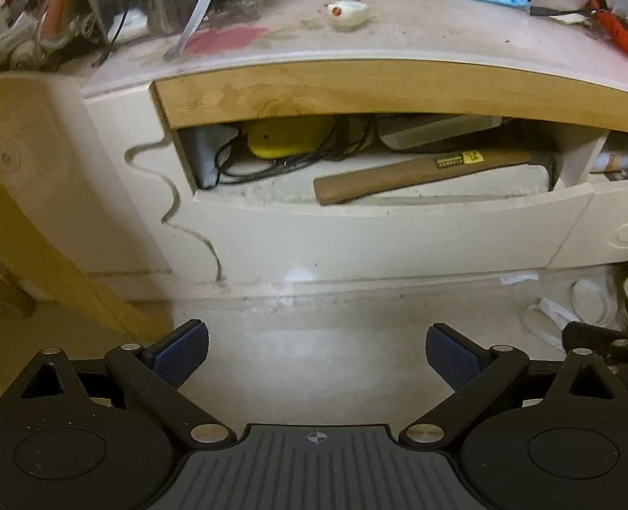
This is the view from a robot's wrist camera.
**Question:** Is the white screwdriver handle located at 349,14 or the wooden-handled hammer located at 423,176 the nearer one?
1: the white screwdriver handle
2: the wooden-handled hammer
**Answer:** 1: the white screwdriver handle

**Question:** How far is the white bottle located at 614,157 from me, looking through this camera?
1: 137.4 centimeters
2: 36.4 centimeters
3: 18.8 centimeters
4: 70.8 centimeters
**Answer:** 2: 36.4 centimeters

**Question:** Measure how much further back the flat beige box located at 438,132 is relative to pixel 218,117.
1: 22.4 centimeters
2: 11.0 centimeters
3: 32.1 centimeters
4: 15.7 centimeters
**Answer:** 2: 11.0 centimeters

